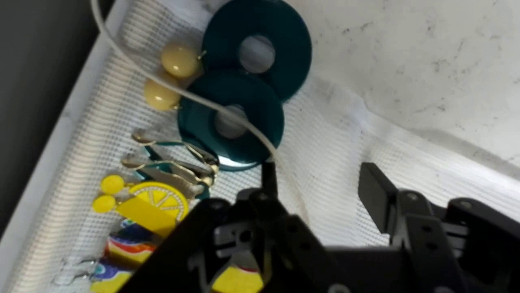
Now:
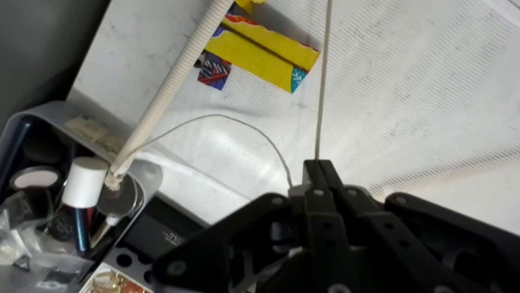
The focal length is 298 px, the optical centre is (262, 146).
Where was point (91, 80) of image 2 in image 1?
out of view
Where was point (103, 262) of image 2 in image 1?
out of view
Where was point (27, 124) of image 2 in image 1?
out of view
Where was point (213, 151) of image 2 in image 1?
out of view
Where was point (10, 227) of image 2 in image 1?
out of view
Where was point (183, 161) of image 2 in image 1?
out of view
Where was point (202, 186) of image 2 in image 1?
out of view
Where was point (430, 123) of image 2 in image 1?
out of view
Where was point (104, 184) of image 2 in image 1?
out of view
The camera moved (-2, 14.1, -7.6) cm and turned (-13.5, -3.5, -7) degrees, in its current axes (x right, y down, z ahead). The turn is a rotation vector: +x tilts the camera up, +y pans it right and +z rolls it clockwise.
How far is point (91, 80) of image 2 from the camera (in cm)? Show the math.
Same point in image 1: out of view, so can't triangulate
Estimated depth ~ 30.5 cm
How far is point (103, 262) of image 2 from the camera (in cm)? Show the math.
Same point in image 1: out of view, so can't triangulate
Estimated depth ~ 33.4 cm
